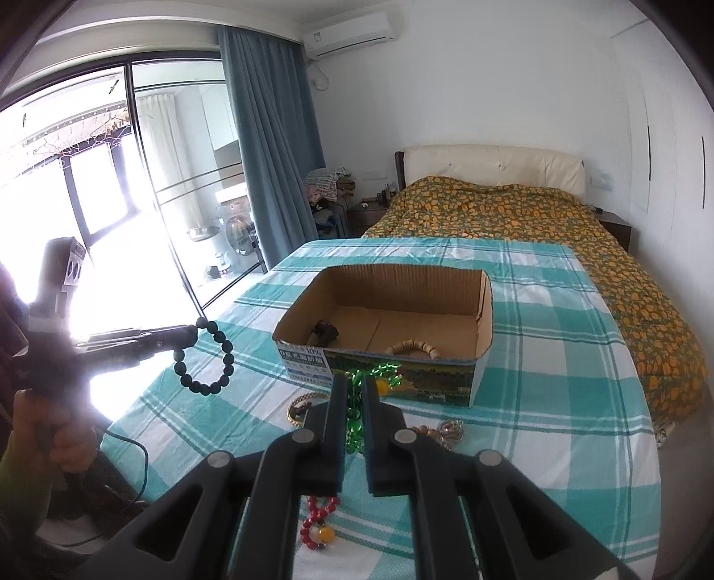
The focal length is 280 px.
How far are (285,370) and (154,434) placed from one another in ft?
0.862

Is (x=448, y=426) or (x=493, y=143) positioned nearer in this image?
(x=448, y=426)

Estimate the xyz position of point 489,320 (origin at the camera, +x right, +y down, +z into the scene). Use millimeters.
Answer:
(174, 14, 318)

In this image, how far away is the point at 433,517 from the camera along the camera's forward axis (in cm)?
4.4

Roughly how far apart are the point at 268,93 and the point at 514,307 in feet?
6.951

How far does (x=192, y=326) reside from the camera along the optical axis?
21.5 centimetres

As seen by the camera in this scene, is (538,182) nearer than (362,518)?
No

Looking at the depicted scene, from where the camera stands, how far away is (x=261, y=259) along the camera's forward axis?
2.129 meters

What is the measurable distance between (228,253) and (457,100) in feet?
9.030

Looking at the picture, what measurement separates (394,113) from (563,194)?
1609 mm

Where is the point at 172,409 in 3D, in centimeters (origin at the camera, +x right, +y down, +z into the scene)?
(-31.0, 17.4, 37.8)

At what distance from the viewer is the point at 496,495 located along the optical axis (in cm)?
4.8

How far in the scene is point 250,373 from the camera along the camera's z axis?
43.2 cm

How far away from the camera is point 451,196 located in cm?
185.7

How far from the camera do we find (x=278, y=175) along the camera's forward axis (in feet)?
5.797

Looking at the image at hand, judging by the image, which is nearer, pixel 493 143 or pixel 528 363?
pixel 528 363

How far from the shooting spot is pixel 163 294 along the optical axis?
2.297 m
